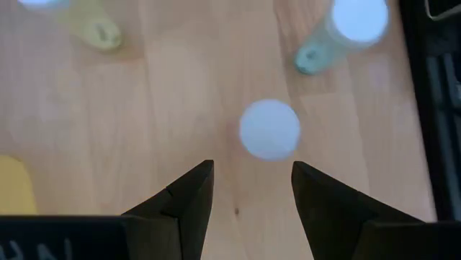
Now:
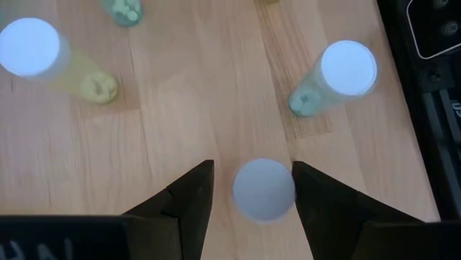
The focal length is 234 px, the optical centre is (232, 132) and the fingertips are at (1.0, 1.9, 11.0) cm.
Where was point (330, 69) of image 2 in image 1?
[341, 15]
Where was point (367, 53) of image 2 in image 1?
[380, 0]
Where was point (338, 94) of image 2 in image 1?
[348, 41]
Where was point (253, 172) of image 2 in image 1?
[262, 114]
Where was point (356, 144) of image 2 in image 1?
[358, 105]
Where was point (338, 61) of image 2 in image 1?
[350, 8]
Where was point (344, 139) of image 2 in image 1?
[346, 100]
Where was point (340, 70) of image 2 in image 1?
[351, 17]
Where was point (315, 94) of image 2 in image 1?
[321, 48]
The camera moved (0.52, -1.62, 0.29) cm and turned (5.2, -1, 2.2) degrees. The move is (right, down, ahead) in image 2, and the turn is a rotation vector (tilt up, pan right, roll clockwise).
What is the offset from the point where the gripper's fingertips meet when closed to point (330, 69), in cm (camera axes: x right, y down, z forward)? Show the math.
Same point in image 1: (341, 15)
Lens distortion: small
With the camera's turn undone = (341, 15) rotated by (-5.2, 1, -2.2) degrees = (337, 36)
Parallax in y = 36 - 69 = -33 px
Pixels from centre = 36 - 132 = -96 px
Depth = (focal length * move down - pixels from centre * move ahead) / parallax = (234 * (-1.62) - (-96) * 0.29) / (-33) = (-379.08 - (-27.84)) / (-33) = -351.24 / (-33) = 10.6 cm
Right of the camera = (x - centre x) * depth / focal length = (330 - 232) * 10.6 / 234 = 4.4 cm
Down from the camera = (y - centre y) * depth / focal length = (69 - 132) * 10.6 / 234 = -2.9 cm
Offset = (right, down, depth) - fingertips = (4.4, -2.9, 10.6) - (1.0, 1.9, 11.0) = (3.4, -4.8, -0.4) cm
Would closing now pinch that exact spot? no
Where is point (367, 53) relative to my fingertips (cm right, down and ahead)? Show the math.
Same point in image 1: (380, 0)
Lens distortion: small
With the camera's turn undone = (380, 0) rotated by (-5.2, 1, -2.2) degrees = (374, 20)
Parallax in y = 20 - 53 = -33 px
Pixels from centre = 20 - 132 = -112 px
Depth = (focal length * move down - pixels from centre * move ahead) / parallax = (234 * (-1.62) - (-112) * 0.29) / (-33) = (-379.08 - (-32.48)) / (-33) = -346.6 / (-33) = 10.5 cm
Right of the camera = (x - centre x) * depth / focal length = (367 - 232) * 10.5 / 234 = 6.1 cm
Down from the camera = (y - centre y) * depth / focal length = (53 - 132) * 10.5 / 234 = -3.5 cm
Offset = (right, down, depth) - fingertips = (6.1, -3.5, 10.5) - (1.0, 1.9, 11.0) = (5.1, -5.4, -0.5) cm
Would closing now pinch that exact spot? no
